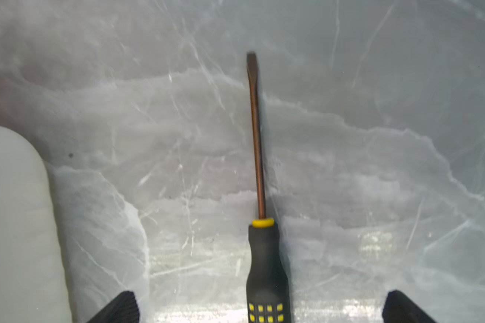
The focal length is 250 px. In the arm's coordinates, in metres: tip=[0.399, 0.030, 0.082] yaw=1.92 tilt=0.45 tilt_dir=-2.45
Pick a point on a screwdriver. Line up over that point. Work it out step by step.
Screwdriver: at (266, 283)
Spot straight below the gripper: (280, 245)
Gap right in the image ≈ -0.008 m
Gap up in the image ≈ -0.018 m
Image right, in the arm's axes = (cos(yaw), sin(yaw)) = (cos(1.92), sin(1.92)) = (-0.342, 0.940)
Image up, in the arm's axes = (-sin(yaw), cos(yaw)) = (-0.940, -0.342)
Move = gap right × image right + gap up × image up = -0.008 × (-0.342, 0.940) + (-0.018) × (-0.940, -0.342) = (0.020, -0.001) m
Target = tip + move = (0.399, 0.030) + (0.020, -0.001) = (0.419, 0.029) m
Distance to move = √(0.020² + (-0.001)²) = 0.02002 m
Already lined up (within 0.02 m)? 0.02002 ≥ 0.02, so no
